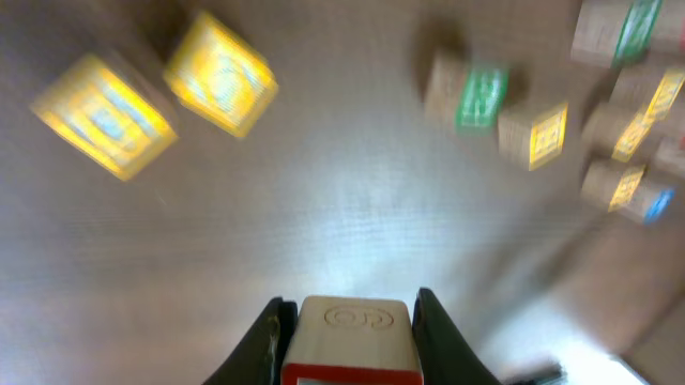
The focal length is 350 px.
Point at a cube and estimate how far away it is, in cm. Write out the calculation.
Position in the image: (219, 76)
Edges: (196, 112), (244, 43)
Size in pixels = √((244 − 196)² + (112 − 43)²) = 84 px
Real size ≈ 3.4 cm
Distance from the camera = focal length × real size ÷ size in pixels = 350 × 3.4 ÷ 84 = 14.2 cm
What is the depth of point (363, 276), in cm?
28.7
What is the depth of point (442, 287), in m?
0.34
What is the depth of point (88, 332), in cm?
21.1
